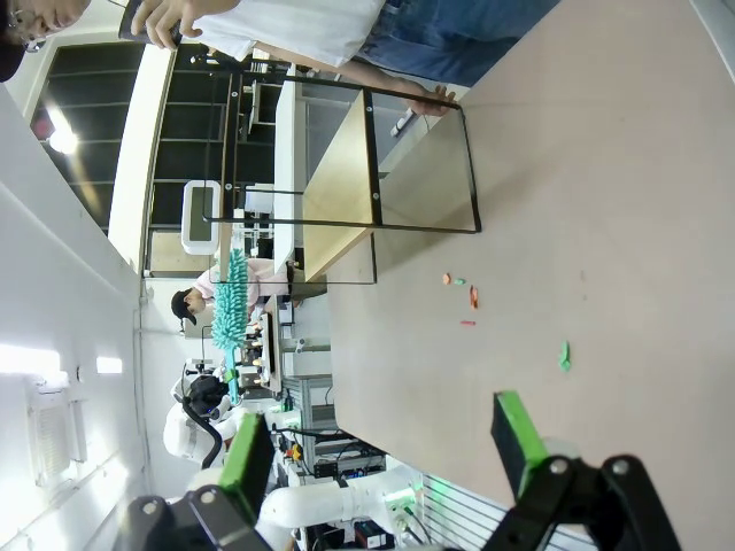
Please tell me the depth of the point at (508, 161) as seen from the camera. Use cm. Answer in JSON.
Answer:
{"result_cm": 49.2}
dist the point at (129, 77) to the point at (467, 471), in cm? Answer in JSON.
Answer:
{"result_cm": 636.8}
is the point at (173, 466) more distant from the lens than the point at (679, 207)
Answer in JSON.
Answer:
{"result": true}
Camera-to-point at (147, 70) range, in cm? Answer in JSON.
Answer:
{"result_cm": 491.1}
For the point at (467, 471) and the point at (129, 77), which is farther from the camera? Answer in JSON.
Answer:
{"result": "point at (129, 77)"}
Please tell me the depth of the point at (200, 214) as seen from the camera. Use cm. Answer in JSON.
Answer:
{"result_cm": 71.8}
